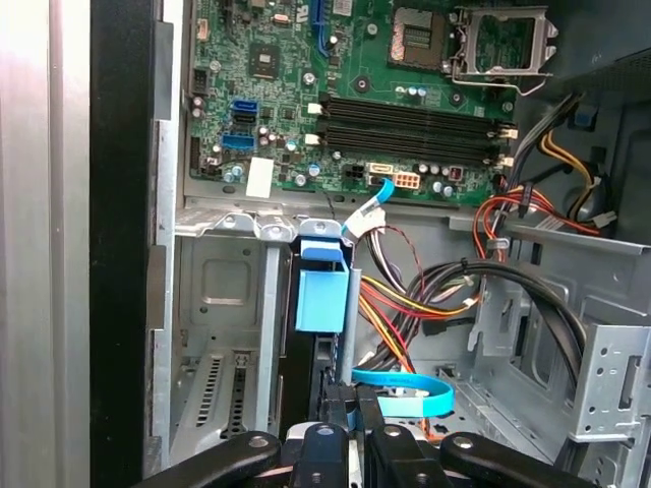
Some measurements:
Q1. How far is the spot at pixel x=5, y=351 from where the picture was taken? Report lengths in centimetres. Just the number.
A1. 30.3

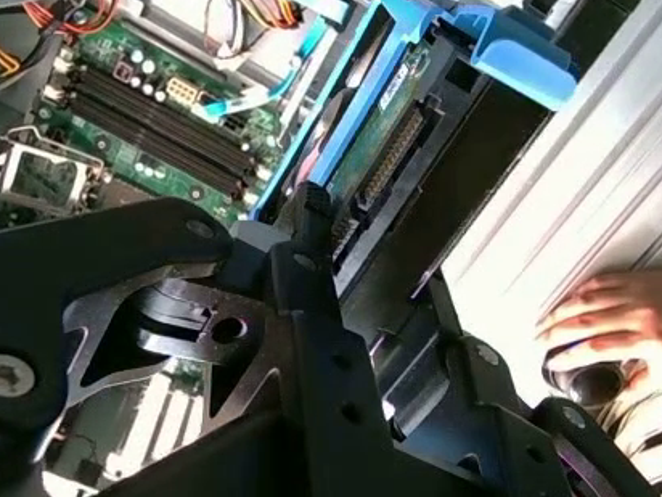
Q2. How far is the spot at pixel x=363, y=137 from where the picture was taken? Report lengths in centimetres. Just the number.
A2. 16.5

